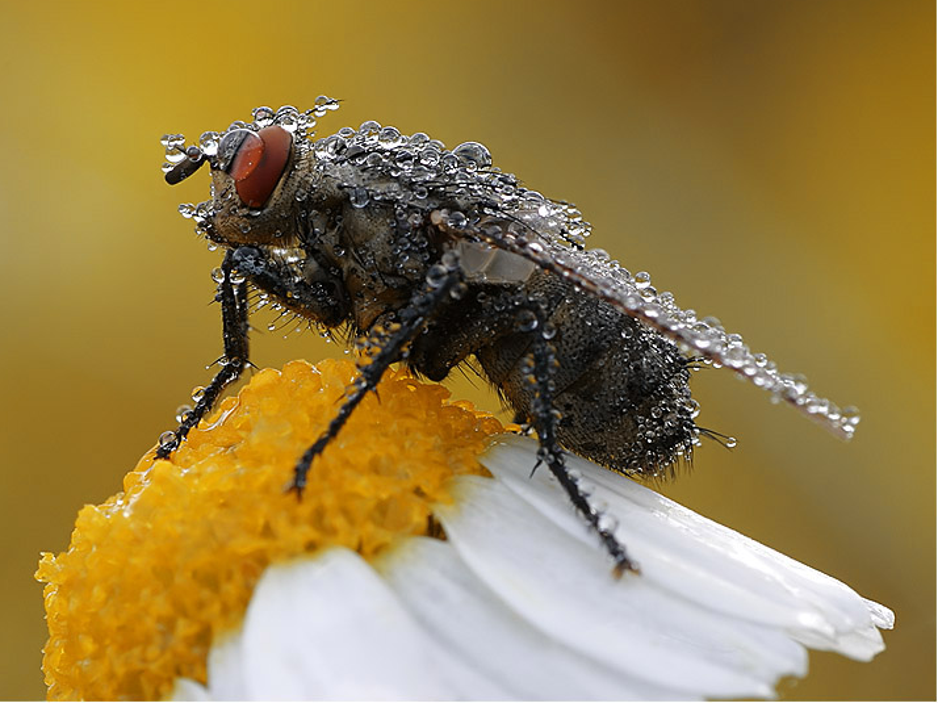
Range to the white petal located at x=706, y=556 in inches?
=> 0.9 inches or so.
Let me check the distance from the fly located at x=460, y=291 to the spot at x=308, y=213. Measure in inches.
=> My estimate is 0.1 inches.
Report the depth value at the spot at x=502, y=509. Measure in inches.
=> Roughly 0.9 inches.
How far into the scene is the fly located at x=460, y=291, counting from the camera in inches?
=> The fly located at x=460, y=291 sits about 1.0 inches away.
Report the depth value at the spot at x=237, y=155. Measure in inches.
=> Roughly 1.0 inches.
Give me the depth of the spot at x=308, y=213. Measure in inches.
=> 1.0 inches, roughly.
